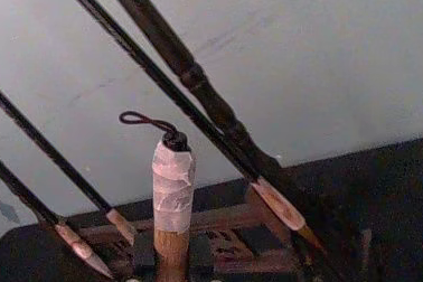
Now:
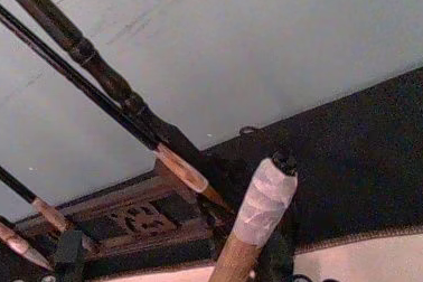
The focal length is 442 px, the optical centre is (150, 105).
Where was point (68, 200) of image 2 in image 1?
[119, 204]
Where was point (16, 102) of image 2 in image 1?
[83, 103]
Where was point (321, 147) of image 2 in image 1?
[410, 186]
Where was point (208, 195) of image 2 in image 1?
[303, 233]
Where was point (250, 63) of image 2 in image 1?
[336, 89]
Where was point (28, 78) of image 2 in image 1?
[99, 82]
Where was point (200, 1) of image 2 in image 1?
[293, 23]
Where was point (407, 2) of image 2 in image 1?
out of view
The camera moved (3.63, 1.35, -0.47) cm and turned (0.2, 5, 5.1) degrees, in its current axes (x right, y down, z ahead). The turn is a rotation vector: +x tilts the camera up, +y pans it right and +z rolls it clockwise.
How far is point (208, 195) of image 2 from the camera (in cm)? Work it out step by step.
Same point in image 1: (303, 233)
Lens distortion: small
Without the rotation = (303, 233) rotated by (-0.2, -5, -5.1) degrees = (272, 219)
Disparity in x = 272 − 208 = 64 px
Pixels from centre = 272 − 150 = 122 px
Depth = (focal length × move right − pixels from centre × move ahead) / disparity = (442 × 3.63 − 122 × (-0.47)) / 64 = (1604.46 − (-57.34)) / 64 = 1661.8 / 64 = 26.0 cm
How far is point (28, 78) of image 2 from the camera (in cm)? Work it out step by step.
Same point in image 1: (99, 82)
Lens distortion: small
Without the rotation = (99, 82) rotated by (-0.2, -5, -5.1) degrees = (58, 90)
Disparity in x = 58 − 28 = 30 px
Pixels from centre = 58 − 150 = -92 px
Depth = (focal length × move right − pixels from centre × move ahead) / disparity = (442 × 3.63 − (-92) × (-0.47)) / 30 = (1604.46 − 43.24) / 30 = 1561.22 / 30 = 52.0 cm
